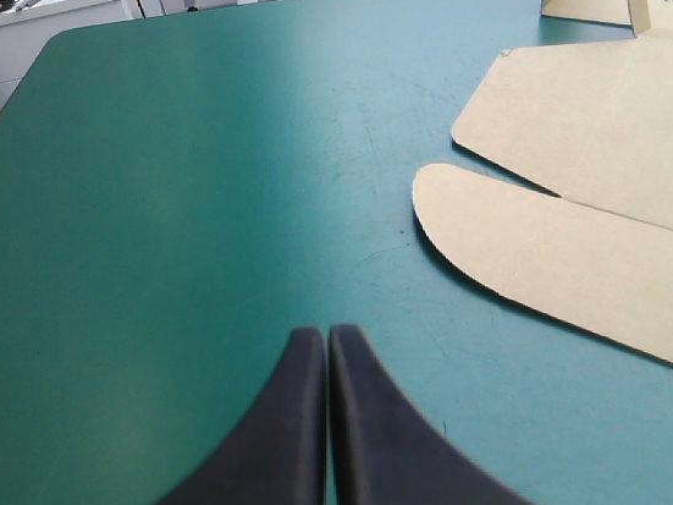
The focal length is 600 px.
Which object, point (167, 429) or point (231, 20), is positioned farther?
point (231, 20)

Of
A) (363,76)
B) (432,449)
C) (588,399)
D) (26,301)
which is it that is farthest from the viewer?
(363,76)

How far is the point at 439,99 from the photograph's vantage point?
1.648ft

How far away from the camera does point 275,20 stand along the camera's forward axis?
2.128 feet

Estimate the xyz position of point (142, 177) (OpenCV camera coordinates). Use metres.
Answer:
(-0.151, -0.058, 0.465)

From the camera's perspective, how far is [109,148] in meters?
0.499

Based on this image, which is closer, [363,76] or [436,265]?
[436,265]

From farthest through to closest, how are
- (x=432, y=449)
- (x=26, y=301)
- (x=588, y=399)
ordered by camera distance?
(x=26, y=301)
(x=588, y=399)
(x=432, y=449)

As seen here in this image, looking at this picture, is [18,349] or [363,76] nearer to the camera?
[18,349]

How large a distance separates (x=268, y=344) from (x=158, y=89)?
33.0cm

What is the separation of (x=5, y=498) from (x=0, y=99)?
4.550 feet

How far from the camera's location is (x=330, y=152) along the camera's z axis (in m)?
0.464

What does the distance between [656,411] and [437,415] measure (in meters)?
0.100

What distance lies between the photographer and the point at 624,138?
1.442 feet

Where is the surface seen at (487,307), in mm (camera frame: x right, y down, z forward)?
(85, 31, 346)

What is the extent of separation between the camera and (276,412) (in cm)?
8.6

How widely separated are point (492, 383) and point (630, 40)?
0.385 metres

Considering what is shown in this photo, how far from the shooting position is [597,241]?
372 millimetres

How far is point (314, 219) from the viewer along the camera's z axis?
411 mm

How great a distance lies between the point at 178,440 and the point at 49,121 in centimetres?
36.6

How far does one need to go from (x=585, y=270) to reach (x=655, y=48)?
28.3 centimetres

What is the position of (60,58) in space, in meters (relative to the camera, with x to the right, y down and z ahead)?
(-0.297, -0.209, 0.633)

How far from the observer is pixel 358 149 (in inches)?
18.24
